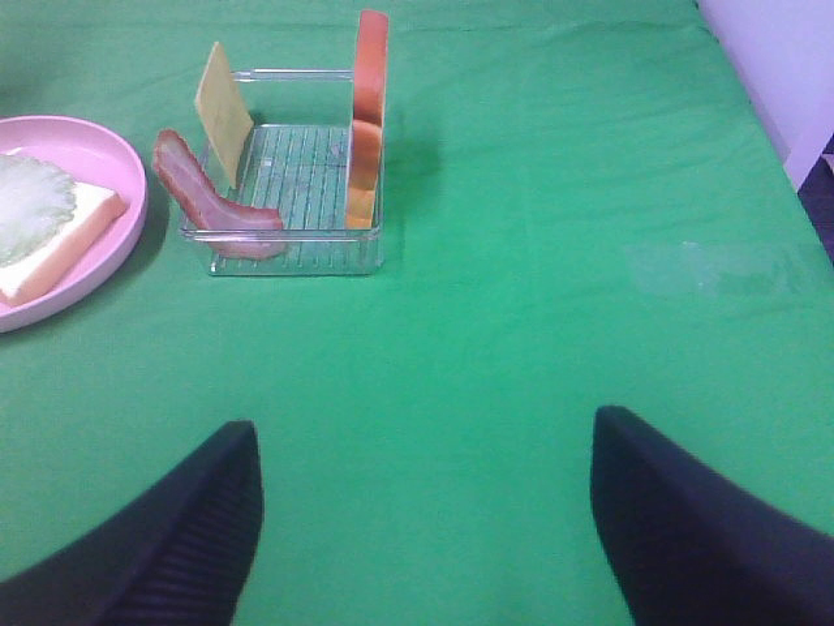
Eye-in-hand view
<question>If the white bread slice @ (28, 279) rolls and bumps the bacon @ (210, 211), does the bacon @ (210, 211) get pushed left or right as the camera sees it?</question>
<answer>right</answer>
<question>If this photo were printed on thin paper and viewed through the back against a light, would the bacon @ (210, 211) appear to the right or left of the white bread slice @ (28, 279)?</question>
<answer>left</answer>
